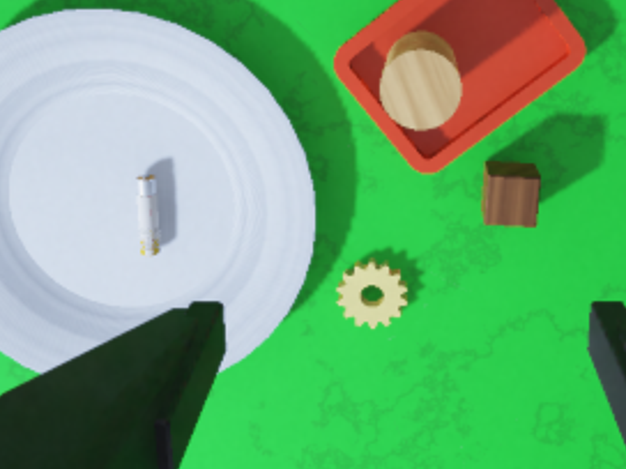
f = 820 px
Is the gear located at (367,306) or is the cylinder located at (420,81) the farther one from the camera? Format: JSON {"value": "gear"}
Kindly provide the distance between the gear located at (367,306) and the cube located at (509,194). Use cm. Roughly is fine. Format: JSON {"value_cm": 11}
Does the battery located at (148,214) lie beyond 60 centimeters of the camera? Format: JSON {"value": false}
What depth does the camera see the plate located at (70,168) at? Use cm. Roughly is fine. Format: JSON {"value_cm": 47}
